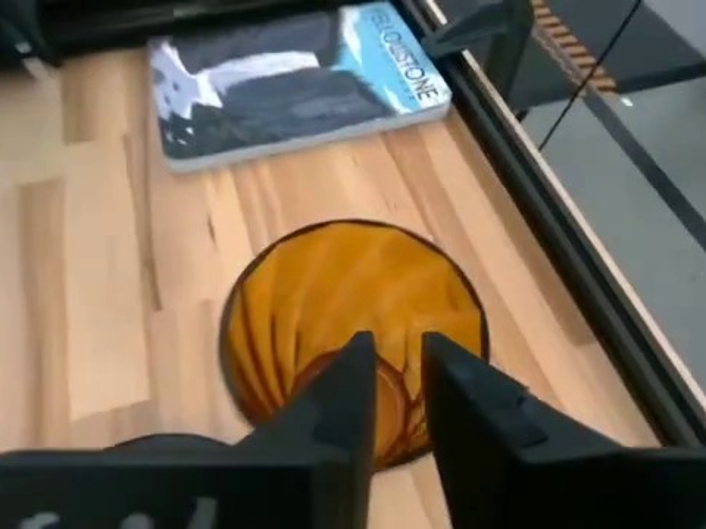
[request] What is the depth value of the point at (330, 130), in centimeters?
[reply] 35.0 centimeters.
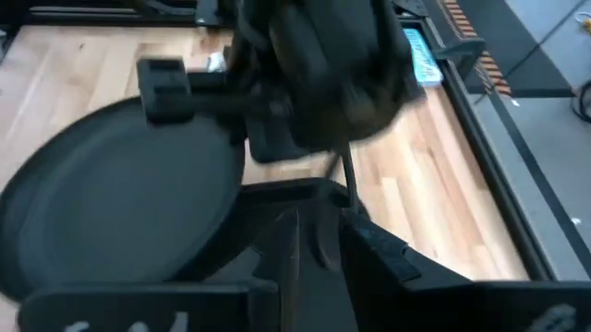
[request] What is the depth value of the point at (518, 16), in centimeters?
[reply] 216.5 centimeters.
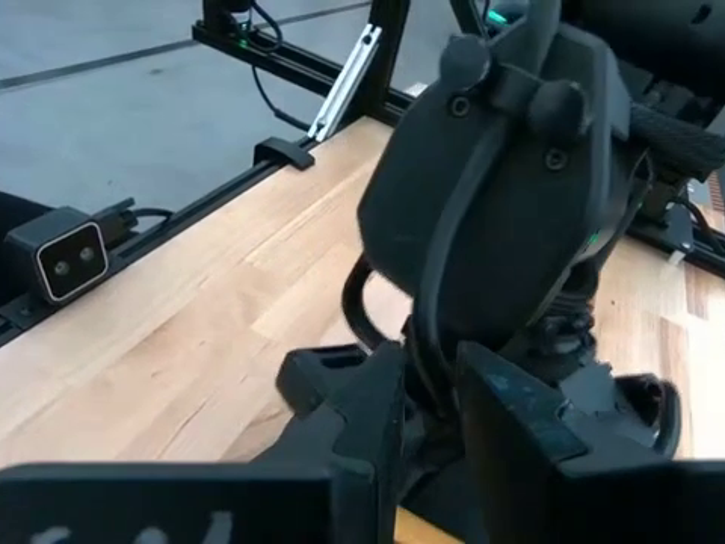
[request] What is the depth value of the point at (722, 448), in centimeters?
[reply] 35.3 centimeters.
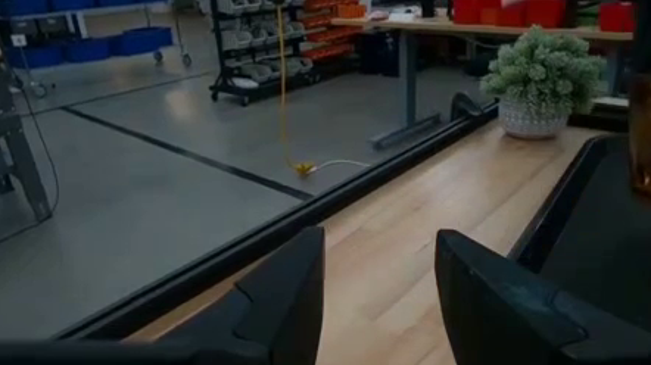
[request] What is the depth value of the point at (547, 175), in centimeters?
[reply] 52.9 centimeters.
